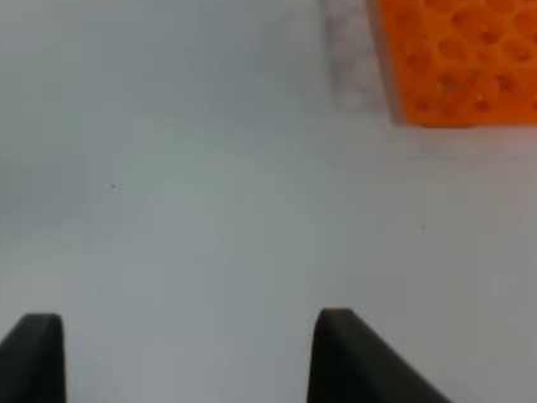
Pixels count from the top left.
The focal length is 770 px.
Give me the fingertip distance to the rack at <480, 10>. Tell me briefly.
Looks like 39.0 cm.
